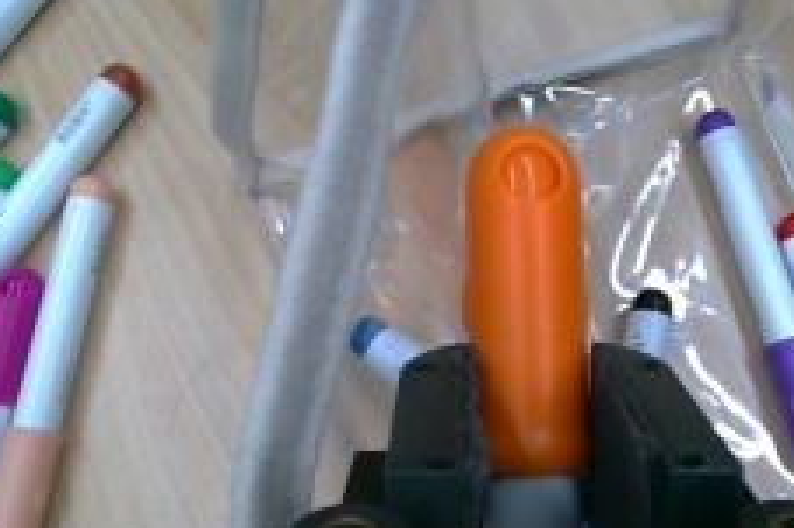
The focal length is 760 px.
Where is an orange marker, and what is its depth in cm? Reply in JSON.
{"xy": [522, 229], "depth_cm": 12.4}
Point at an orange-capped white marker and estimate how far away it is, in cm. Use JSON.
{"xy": [33, 435], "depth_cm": 24.1}
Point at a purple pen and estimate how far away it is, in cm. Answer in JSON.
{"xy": [792, 347], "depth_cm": 26.0}
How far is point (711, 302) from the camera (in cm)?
27.6
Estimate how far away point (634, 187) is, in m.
0.28
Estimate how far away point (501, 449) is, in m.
0.11
